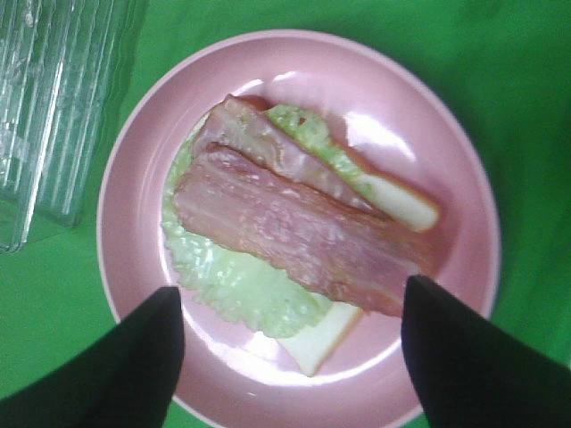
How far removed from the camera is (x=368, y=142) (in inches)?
8.99

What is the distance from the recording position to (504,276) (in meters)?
0.222

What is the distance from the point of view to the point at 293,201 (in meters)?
0.213

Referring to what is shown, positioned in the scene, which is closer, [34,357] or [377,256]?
[377,256]

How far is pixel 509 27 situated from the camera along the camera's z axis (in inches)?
8.27

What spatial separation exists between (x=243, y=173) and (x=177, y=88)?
63mm

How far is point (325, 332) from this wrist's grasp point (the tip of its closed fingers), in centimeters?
11.6

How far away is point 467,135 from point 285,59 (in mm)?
99

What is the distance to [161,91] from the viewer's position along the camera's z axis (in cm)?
23.9

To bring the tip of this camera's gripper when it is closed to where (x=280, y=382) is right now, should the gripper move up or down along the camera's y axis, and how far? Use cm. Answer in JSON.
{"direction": "down", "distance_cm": 7.4}

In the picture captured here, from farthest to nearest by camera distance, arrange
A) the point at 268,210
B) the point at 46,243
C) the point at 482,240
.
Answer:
1. the point at 46,243
2. the point at 268,210
3. the point at 482,240

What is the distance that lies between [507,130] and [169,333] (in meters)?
0.184

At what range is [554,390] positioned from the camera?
6.8 centimetres

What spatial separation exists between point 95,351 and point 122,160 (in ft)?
0.600

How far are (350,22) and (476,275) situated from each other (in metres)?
0.140

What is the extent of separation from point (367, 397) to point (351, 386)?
0.011 meters

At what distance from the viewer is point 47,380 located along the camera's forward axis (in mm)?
75

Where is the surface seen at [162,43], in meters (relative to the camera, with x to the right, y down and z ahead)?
(-0.074, -0.093, 0.269)

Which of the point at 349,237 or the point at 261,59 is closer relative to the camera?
the point at 349,237

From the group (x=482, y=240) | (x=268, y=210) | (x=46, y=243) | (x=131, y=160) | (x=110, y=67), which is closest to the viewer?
(x=482, y=240)

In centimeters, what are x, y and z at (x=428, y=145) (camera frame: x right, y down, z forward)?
(6.9, -2.5, 21.4)

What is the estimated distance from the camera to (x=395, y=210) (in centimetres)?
20.6

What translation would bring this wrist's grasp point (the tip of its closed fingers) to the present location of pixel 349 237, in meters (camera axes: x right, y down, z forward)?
(0.029, -0.013, 0.084)

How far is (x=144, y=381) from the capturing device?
0.298 feet

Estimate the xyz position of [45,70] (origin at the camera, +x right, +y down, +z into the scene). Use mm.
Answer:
(-159, -84, 298)

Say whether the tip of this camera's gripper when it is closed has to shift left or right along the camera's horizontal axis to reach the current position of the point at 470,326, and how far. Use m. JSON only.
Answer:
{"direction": "right", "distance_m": 0.037}

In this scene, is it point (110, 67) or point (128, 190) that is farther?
point (110, 67)
